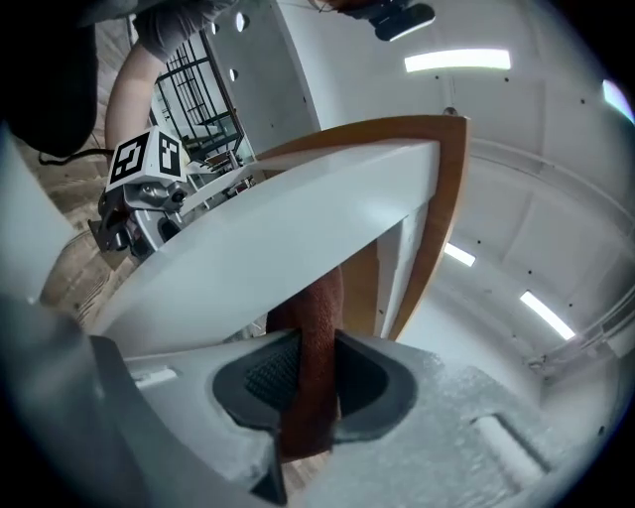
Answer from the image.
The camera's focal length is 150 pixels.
In this picture, how far from the camera is point column 445, row 333, in metres? Leave out the unit.

2.197

Tell me the distance from the camera to point column 354, row 120. Report lengths in metres. Leave out the unit.

2.058

Depth-wise, point column 376, row 136 or point column 418, row 261: which comes first?

point column 376, row 136

what depth is point column 399, row 321 at
Report lengths in metres. Leave out the unit.

0.299

What is the distance between point column 343, row 135 and point column 399, row 321, measured point to point, in metres? Leave out the unit.

0.366

